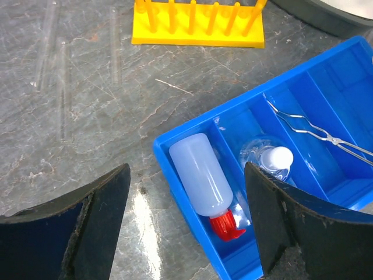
<question>Quick sanity check: is the bottle near (203, 177) closer than 82 millimeters to the end effector tips?
[A] No [B] Yes</question>
<answer>[A]</answer>
